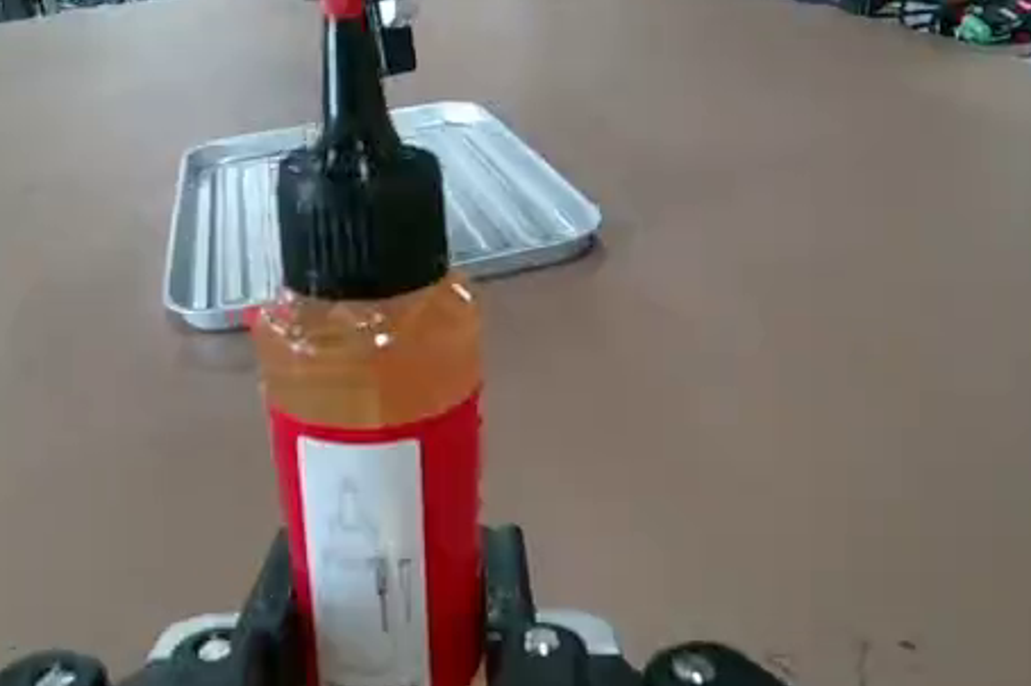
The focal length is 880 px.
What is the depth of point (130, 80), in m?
0.88
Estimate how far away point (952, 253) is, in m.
0.36
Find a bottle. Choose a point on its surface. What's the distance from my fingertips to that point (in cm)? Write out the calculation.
Where the fingertips would meet: at (406, 562), depth ≈ 15.6 cm
Bottle: at (369, 353), depth ≈ 10.7 cm
Forward = object depth - fingertip depth = 10.7 - 15.6 = -4.9 cm
Right of the fingertips ≈ -0.2 cm
Down from the fingertips ≈ -4.3 cm
Distance = √(forward² + right² + down²) = √((-4.9)² + (-0.2)² + (-4.3)²) = 6.5 cm
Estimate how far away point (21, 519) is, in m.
0.27
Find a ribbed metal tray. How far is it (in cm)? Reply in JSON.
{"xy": [514, 214], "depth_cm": 43.5}
